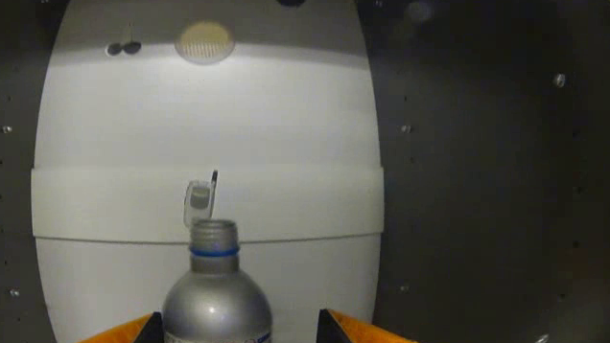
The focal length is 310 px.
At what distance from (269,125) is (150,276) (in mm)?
192

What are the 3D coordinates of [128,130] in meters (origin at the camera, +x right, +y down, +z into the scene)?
(-0.158, -0.044, 0.241)

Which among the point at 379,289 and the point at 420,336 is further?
the point at 379,289

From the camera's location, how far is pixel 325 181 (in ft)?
0.954

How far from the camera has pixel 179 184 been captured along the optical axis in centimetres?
25.1

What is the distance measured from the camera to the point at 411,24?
0.772 ft

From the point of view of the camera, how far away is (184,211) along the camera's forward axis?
249 mm

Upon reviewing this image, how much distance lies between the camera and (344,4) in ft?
1.097

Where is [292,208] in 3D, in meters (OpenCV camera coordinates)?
(-0.011, 0.038, 0.278)

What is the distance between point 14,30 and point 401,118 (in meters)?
0.360

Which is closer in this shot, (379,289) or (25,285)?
(25,285)

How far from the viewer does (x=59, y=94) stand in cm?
22.1

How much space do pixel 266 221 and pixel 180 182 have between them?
0.086 metres

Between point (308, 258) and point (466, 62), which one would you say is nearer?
point (466, 62)

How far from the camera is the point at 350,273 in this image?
290mm

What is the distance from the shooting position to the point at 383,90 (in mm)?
300

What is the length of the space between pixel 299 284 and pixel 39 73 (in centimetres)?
35.3
